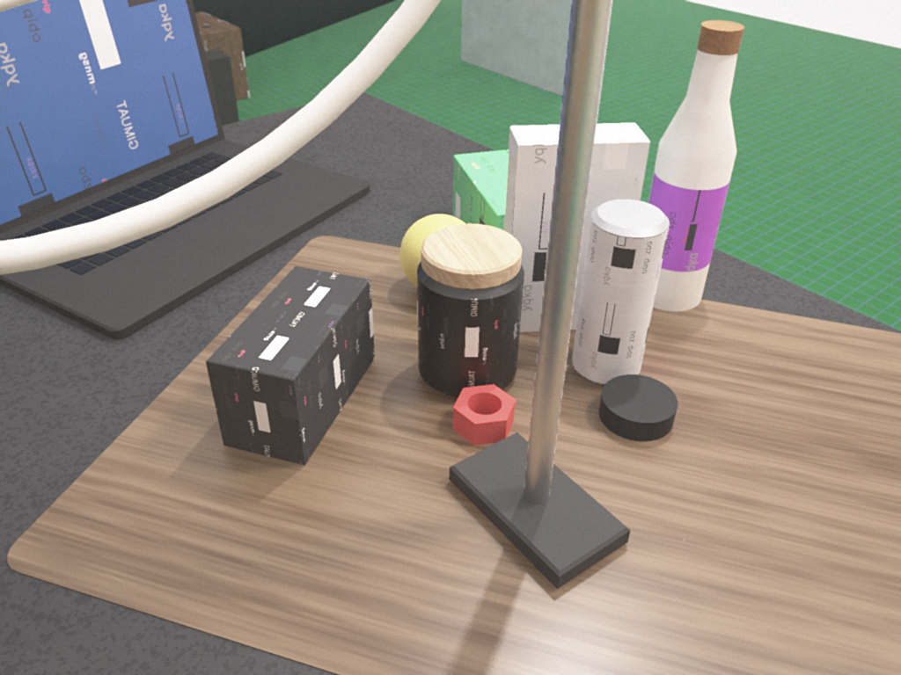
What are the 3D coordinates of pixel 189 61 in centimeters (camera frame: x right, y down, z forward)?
(-29.8, -31.7, 88.7)

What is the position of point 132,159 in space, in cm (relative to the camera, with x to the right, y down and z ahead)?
(-35.0, -19.6, 85.4)

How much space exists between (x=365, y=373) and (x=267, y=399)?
0.120 metres

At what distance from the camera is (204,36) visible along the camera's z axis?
127.27 inches

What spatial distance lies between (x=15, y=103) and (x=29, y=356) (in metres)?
0.277

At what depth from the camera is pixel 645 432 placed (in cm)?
53.7

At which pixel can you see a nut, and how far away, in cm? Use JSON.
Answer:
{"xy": [483, 404], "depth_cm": 55.8}

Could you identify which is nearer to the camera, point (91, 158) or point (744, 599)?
point (744, 599)

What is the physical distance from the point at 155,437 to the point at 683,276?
0.436 metres

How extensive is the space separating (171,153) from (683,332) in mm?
609

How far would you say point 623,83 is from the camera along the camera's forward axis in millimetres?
3732

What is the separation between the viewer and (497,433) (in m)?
0.534

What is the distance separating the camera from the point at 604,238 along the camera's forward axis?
523 mm

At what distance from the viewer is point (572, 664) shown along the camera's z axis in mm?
404

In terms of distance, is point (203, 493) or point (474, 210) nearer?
point (203, 493)

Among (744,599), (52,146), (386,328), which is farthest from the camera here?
(52,146)

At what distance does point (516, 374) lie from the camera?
0.601 meters

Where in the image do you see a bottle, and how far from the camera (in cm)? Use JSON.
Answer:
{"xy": [696, 168], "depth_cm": 59.9}

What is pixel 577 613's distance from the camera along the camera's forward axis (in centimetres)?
42.9
